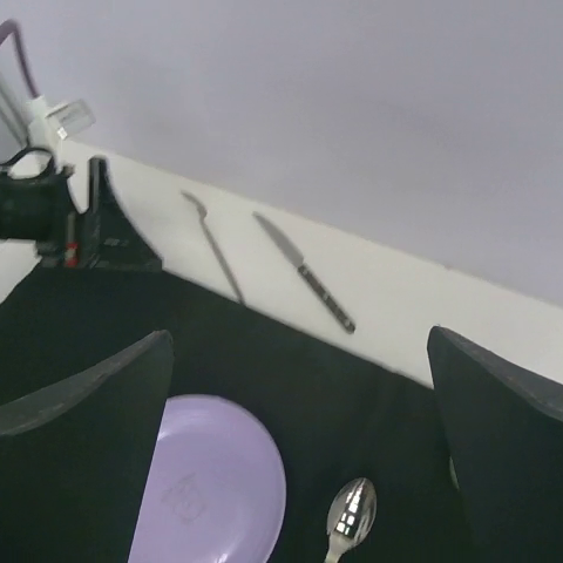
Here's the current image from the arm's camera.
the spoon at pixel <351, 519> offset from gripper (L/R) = 4.6 cm to the right.
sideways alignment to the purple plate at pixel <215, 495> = 8.7 cm to the left.
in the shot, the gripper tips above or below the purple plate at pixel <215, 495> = Above.
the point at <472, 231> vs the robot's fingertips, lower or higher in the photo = Higher.
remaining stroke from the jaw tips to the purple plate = 4.6 cm.
